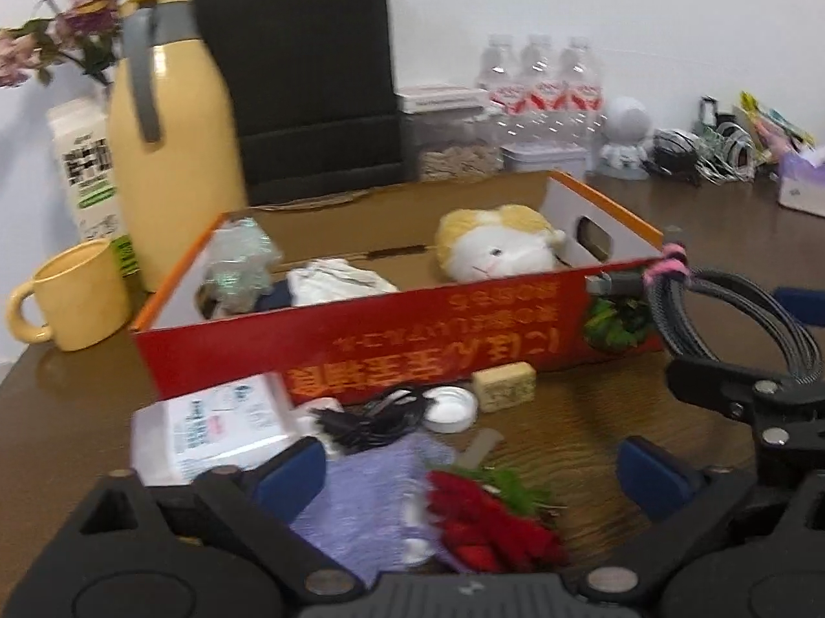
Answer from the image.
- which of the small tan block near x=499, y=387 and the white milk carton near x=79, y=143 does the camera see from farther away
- The white milk carton.
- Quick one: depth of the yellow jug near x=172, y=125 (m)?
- 0.352 m.
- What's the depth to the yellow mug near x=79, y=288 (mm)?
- 324 mm.
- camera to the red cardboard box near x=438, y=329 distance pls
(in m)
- 0.257 m.
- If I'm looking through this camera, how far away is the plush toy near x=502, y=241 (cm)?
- 33.3 cm.
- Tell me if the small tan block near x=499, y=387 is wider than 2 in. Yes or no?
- No.
